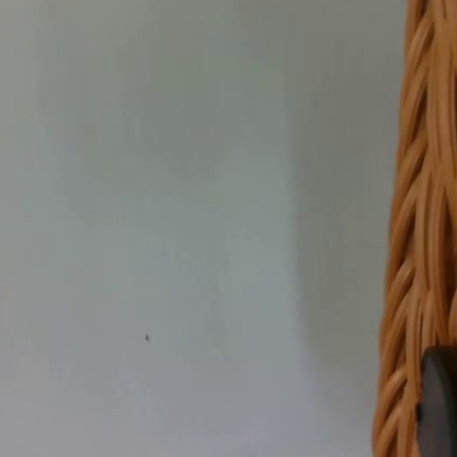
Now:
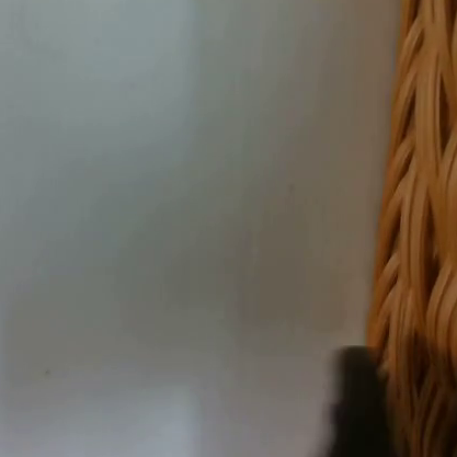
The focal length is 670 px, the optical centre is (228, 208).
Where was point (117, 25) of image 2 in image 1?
out of view
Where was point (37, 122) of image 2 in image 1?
[161, 49]
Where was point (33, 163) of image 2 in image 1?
[162, 70]
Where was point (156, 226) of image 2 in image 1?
[222, 97]
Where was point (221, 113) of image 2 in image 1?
[247, 35]
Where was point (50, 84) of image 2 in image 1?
[165, 30]
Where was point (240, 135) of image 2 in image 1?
[258, 46]
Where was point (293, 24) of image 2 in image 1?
out of view
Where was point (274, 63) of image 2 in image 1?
[270, 5]
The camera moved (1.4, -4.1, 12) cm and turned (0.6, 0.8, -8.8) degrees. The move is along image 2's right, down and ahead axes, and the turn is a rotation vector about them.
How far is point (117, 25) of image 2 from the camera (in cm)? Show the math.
Same point in image 1: out of view, so can't triangulate
Depth by eye: about 11.6 cm
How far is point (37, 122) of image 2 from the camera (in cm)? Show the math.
Same point in image 1: (161, 49)
Lens distortion: small
With the camera's turn undone = (161, 49) rotated by (-0.6, -0.8, 8.8) degrees = (176, 47)
Shift in x = 176 - 37 = 139 px
Pixels from centre = 176 - 228 = -52 px
Depth = (focal length * move right - pixels from centre * move ahead) / shift = (670 * 1.4 - (-52) * 12) / 139 = (938 - (-624)) / 139 = 1562 / 139 = 11.2 cm
